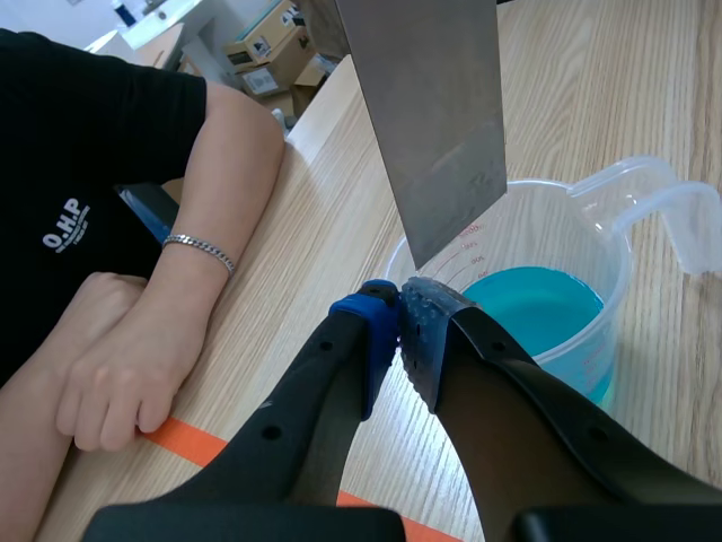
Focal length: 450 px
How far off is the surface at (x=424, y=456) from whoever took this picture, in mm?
224
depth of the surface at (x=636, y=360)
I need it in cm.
20.6
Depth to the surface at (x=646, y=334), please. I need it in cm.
21.1
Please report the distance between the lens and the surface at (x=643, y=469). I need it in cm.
6.1
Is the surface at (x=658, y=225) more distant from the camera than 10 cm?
yes
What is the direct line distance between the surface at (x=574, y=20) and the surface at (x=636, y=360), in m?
0.350
